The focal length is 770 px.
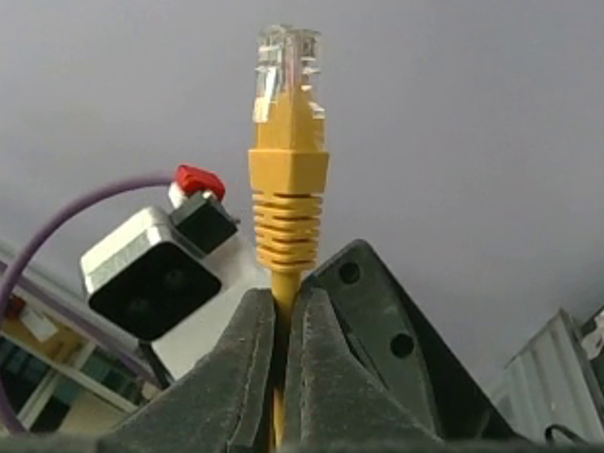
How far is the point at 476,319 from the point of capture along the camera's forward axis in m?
0.810

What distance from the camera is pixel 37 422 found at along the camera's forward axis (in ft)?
8.820

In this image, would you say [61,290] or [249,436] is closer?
[249,436]

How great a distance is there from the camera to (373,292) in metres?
0.269

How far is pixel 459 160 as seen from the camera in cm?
73.8

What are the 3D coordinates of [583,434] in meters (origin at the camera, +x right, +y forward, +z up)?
(0.243, 0.655, -0.179)

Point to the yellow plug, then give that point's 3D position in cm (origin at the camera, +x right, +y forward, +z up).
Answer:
[290,111], at (-0.2, 12.9, 1.9)

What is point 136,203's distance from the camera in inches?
30.84

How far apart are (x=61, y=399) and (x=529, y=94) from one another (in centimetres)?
239.4

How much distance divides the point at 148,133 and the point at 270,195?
0.647 meters

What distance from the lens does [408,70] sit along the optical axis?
0.708 meters

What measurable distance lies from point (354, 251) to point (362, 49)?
463 millimetres

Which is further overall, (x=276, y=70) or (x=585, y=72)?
(x=585, y=72)

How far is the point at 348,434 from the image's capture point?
78 mm

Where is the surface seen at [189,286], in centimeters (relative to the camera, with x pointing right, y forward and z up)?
(-4.4, 30.0, -2.3)

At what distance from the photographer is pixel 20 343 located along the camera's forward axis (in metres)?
2.623

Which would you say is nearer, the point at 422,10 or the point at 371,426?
the point at 371,426

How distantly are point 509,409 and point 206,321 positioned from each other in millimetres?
556
